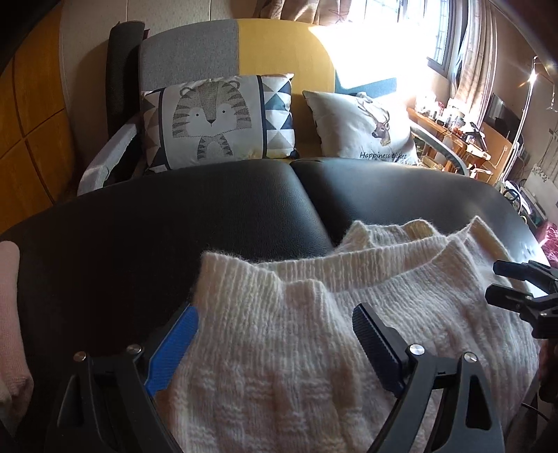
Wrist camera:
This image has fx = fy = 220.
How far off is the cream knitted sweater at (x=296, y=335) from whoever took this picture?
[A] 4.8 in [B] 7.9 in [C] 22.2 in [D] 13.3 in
[A] 4.8 in
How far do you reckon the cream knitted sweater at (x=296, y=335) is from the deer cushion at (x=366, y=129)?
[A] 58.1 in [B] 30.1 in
[B] 30.1 in
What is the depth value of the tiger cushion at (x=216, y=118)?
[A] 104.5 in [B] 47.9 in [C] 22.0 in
[C] 22.0 in
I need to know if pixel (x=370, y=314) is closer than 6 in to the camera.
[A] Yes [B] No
[A] Yes
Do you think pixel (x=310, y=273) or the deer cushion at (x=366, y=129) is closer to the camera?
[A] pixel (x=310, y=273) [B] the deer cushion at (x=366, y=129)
[A] pixel (x=310, y=273)
